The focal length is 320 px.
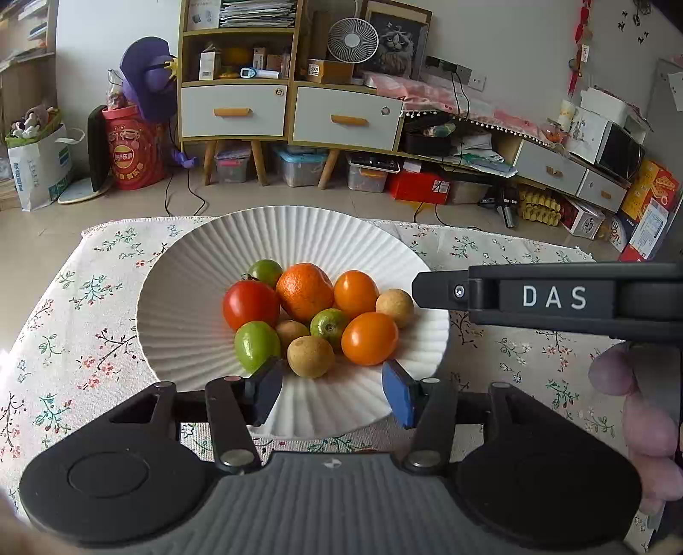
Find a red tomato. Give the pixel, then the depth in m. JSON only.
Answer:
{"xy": [251, 304], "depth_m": 0.194}

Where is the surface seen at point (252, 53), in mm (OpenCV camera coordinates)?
(-283, -848, 870)

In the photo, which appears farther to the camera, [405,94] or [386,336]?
[405,94]

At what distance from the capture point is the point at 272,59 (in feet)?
2.893

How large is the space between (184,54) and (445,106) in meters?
0.909

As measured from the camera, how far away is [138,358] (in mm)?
193

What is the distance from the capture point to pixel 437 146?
1025mm

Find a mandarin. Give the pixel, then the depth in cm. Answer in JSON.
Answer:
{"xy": [304, 291], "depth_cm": 20.7}

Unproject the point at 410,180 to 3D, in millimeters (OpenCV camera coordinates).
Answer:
(298, -421, 1127)

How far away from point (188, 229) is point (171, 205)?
2.578ft

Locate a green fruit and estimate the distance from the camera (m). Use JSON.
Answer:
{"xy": [257, 346], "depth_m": 0.171}

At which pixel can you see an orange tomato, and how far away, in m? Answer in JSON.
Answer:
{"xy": [369, 338], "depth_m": 0.176}

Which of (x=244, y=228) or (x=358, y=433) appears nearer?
(x=358, y=433)

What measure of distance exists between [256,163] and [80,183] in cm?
83.8

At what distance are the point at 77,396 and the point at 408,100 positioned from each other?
1125 millimetres

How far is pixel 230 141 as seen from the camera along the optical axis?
102.3 cm

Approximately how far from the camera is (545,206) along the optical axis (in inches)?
49.42

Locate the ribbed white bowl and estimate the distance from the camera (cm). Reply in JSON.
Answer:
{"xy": [188, 308], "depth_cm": 20.1}

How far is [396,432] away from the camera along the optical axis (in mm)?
181

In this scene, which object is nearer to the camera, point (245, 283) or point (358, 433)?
point (358, 433)

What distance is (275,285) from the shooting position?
22.0 cm

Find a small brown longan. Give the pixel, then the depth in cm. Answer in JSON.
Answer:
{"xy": [310, 357], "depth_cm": 17.2}

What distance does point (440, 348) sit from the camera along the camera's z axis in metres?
0.180
